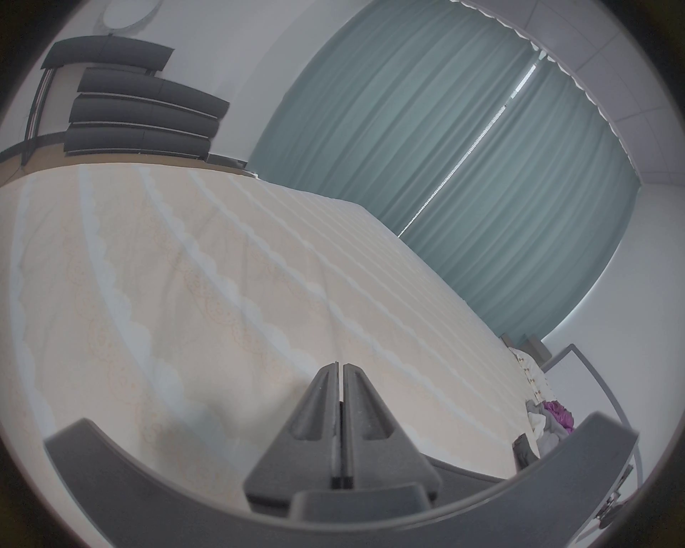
distance camera to the spot at pixel (394, 256): 59 cm.
closest to lens, the spot at pixel (509, 294) or the spot at pixel (316, 356): The spot at pixel (316, 356).
the spot at pixel (327, 131) depth estimate: 130 cm.
distance camera to the spot at pixel (395, 230): 134 cm.
the spot at pixel (313, 197) distance to camera: 54 cm.
d(the spot at pixel (327, 131), the spot at pixel (313, 197)): 122 cm.
the spot at pixel (313, 348)–the spot at pixel (394, 256) distance: 51 cm.
real distance the spot at pixel (395, 230) to the spot at pixel (509, 294): 109 cm.
